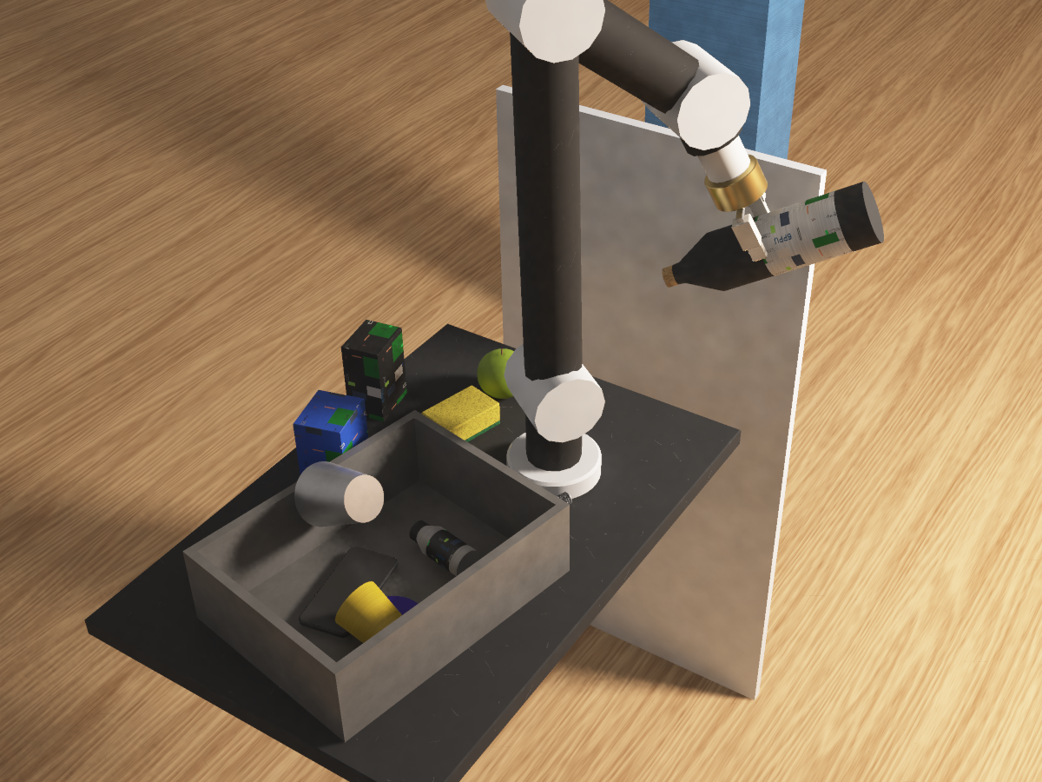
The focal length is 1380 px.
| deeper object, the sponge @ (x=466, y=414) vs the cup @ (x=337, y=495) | sponge |
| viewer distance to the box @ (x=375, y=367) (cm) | 210 |
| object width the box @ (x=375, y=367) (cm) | 10 |
